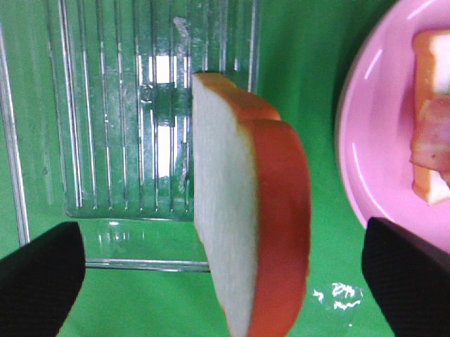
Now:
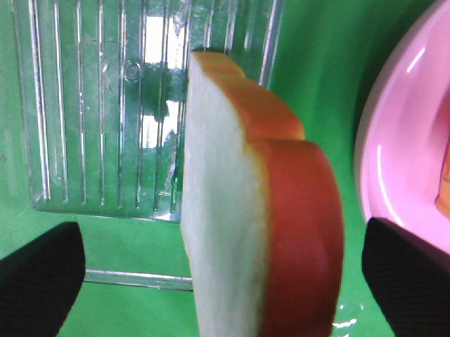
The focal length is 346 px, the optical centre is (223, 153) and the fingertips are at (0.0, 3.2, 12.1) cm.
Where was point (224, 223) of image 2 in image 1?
[228, 191]
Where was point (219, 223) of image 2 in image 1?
[225, 194]
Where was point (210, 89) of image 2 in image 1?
[210, 97]
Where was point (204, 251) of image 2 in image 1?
[216, 227]
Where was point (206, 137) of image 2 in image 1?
[210, 136]
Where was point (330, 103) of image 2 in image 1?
[310, 108]
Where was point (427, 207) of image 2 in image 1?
[405, 192]
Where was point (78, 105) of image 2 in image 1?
[104, 124]
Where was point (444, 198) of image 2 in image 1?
[418, 181]
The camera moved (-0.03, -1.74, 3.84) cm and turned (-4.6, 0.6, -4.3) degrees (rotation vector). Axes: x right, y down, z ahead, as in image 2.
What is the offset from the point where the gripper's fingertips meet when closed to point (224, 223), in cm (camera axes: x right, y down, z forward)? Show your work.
Same point in image 1: (228, 191)
Lens distortion: small
Without the rotation = (228, 191) rotated by (4.6, -0.6, 4.3) degrees = (223, 163)
Parallax in y = 163 - 223 = -60 px
Pixels from centre = 163 - 153 = 10 px
Depth = (focal length × move down - pixels from centre × move ahead) / parallax = (346 × (-1.74) - 10 × 3.84) / (-60) = (-602.04 - 38.4) / (-60) = -640.44 / (-60) = 10.7 cm
Right of the camera = (x - centre x) × depth / focal length = (224 - 223) × 10.7 / 346 = 0.0 cm
Down from the camera = (y - centre y) × depth / focal length = (223 - 153) × 10.7 / 346 = 2.2 cm
Offset = (right, down, depth) - fingertips = (0.0, 2.2, 10.7) - (0.0, 3.2, 12.1) = (0.0, -1.0, -1.4) cm
If I closed now, would that point be between the fingertips? maybe
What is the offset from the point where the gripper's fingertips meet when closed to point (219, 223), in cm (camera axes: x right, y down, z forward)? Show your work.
Same point in image 1: (225, 194)
Lens distortion: small
Without the rotation = (225, 194) rotated by (4.6, -0.6, 4.3) degrees = (219, 166)
Parallax in y = 166 - 223 = -57 px
Pixels from centre = 166 - 153 = 13 px
Depth = (focal length × move down - pixels from centre × move ahead) / parallax = (346 × (-1.74) - 13 × 3.84) / (-57) = (-602.04 - 49.92) / (-57) = -651.96 / (-57) = 11.4 cm
Right of the camera = (x - centre x) × depth / focal length = (219 - 223) × 11.4 / 346 = -0.1 cm
Down from the camera = (y - centre y) × depth / focal length = (223 - 153) × 11.4 / 346 = 2.3 cm
Offset = (right, down, depth) - fingertips = (-0.1, 2.3, 11.4) - (0.0, 3.2, 12.1) = (-0.1, -0.9, -0.7) cm
If I closed now, would that point be between the fingertips? maybe
